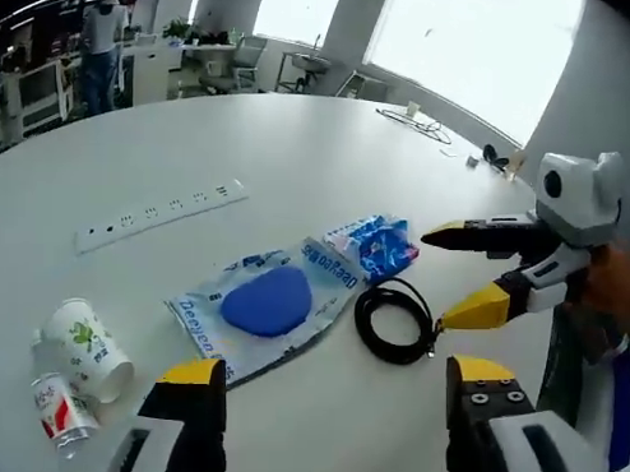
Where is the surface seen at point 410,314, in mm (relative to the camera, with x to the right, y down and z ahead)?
(126, 105, 333)

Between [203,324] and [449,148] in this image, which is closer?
[203,324]

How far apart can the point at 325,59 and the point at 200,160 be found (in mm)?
2819

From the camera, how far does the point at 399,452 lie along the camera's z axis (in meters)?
0.193

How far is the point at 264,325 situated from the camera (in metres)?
0.262

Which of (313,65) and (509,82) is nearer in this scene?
(509,82)

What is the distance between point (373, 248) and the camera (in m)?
0.384

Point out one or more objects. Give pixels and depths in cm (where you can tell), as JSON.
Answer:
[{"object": "white power strip", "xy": [161, 214], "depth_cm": 35.3}, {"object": "tipped paper cup", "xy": [87, 346]}, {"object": "small bottle", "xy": [59, 410]}, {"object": "black coiled cable", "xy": [393, 320]}, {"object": "white round table", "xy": [304, 151], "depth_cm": 61.4}, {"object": "blue tissue pack", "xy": [378, 244], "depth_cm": 39.0}]

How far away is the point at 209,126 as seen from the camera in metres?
0.608

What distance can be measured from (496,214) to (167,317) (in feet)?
2.800

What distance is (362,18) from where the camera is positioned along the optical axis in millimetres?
2076

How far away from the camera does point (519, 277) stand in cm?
14.0

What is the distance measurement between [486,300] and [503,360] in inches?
11.05

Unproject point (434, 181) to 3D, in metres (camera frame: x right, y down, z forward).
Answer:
(0.337, -0.157, 0.702)

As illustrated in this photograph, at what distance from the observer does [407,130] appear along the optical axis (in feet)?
3.549

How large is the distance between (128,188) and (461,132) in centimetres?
227.6

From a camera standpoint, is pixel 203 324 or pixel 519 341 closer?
pixel 203 324

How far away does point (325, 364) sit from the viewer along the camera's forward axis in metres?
0.258
